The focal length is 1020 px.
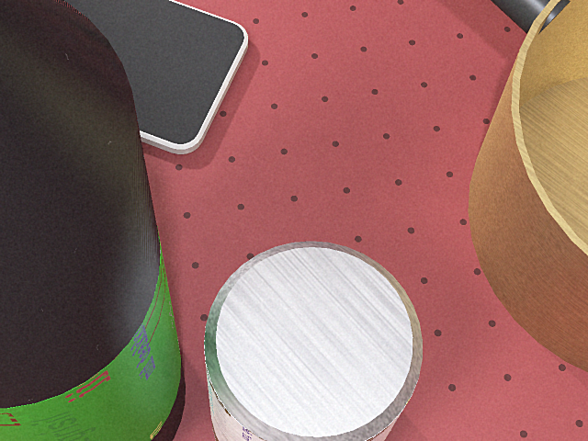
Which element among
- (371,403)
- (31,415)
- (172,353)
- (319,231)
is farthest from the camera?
(319,231)

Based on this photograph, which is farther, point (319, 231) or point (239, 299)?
point (319, 231)

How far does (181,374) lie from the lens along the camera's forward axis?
0.413m

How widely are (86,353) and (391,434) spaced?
0.205 meters

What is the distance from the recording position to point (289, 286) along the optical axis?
1.141 feet

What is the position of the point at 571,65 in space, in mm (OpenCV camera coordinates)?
(136, -76, 498)

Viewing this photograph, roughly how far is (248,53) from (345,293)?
0.204 metres

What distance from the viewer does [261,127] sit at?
19.61 inches

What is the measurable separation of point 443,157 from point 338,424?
0.201 metres

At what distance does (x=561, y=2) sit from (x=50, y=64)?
10.85 inches

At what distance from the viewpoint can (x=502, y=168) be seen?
1.365 feet

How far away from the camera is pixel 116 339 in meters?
0.278

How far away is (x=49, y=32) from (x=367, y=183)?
293 mm

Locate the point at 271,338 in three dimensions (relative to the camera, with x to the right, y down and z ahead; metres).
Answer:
(-0.007, 0.039, 0.340)

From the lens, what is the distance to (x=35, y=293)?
21.8 cm

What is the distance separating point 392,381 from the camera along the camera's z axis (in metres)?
0.336

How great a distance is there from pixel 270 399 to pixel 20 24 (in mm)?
170

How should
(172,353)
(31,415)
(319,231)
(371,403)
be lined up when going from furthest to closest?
(319,231)
(172,353)
(371,403)
(31,415)

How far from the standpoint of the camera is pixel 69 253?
0.710 feet

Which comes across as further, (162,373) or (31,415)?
(162,373)

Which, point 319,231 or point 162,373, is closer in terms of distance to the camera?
point 162,373

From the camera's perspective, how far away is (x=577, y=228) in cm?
48.0

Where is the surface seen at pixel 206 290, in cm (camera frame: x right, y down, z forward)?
(-4.0, 3.2, 46.2)
